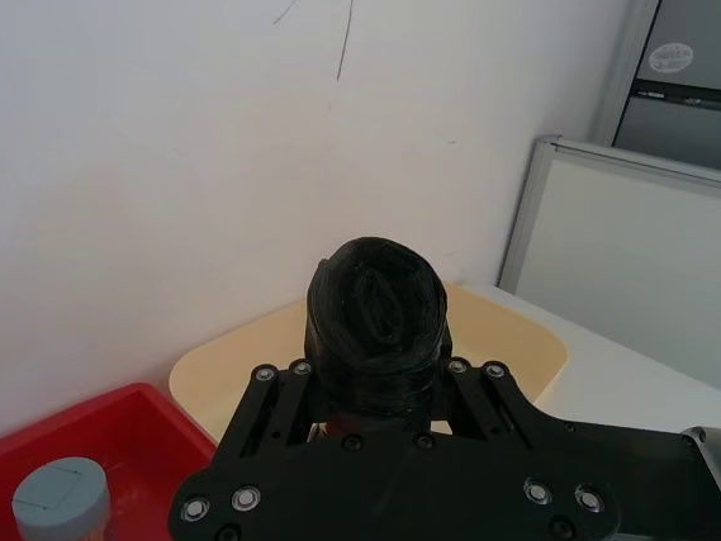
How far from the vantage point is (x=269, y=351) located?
0.529 meters

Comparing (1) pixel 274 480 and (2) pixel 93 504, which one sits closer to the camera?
(1) pixel 274 480

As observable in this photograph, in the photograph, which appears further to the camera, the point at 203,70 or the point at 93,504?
the point at 203,70

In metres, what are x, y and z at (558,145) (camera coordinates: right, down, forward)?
(0.296, -0.188, 0.748)

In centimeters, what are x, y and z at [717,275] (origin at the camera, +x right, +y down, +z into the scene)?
(48.2, 0.7, 66.6)

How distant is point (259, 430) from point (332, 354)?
0.099 feet

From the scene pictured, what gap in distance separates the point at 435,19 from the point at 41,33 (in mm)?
359

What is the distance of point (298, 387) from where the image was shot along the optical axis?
0.489 feet

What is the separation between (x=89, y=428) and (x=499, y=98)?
58.5 centimetres

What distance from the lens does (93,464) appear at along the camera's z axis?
321 mm

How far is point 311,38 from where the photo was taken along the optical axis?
16.27 inches

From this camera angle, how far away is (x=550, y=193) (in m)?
0.773

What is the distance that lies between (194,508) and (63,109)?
0.296 meters

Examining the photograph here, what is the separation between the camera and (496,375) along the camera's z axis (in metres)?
0.153

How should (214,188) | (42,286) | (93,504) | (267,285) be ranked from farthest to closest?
(267,285) → (214,188) → (42,286) → (93,504)

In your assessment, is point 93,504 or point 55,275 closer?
point 93,504

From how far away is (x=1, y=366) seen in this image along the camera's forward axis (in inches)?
13.37

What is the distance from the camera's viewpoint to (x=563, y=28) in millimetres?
681

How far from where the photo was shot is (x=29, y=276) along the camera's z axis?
326mm

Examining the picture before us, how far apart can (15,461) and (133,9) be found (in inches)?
12.50

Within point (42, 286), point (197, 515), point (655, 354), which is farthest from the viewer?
point (655, 354)

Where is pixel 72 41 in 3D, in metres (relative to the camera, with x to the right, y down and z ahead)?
(-0.171, -0.137, 0.297)

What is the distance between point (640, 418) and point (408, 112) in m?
0.430
